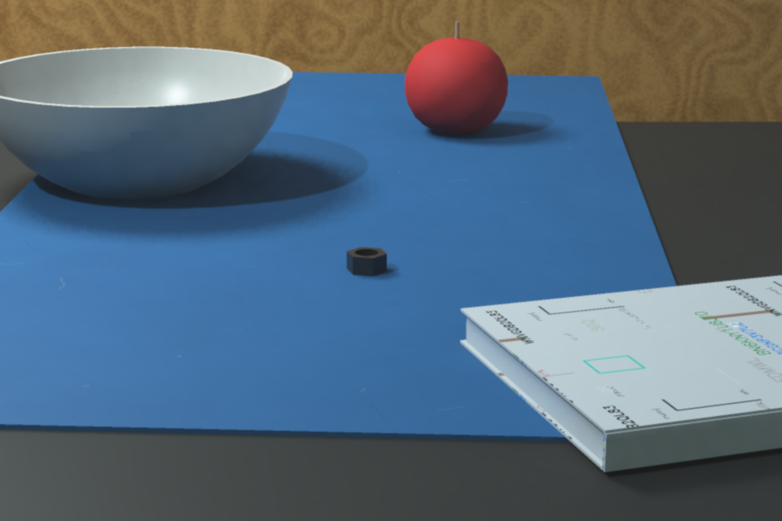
i need the depth for the nut located at (366, 261)
(Unit: mm) -> 771 mm.
Could you estimate how far the bowl located at (138, 134) is from the camera, in mm? -> 846 mm.
How far does point (476, 50) lie from the point of view of this shot, in mm? -> 1023 mm.
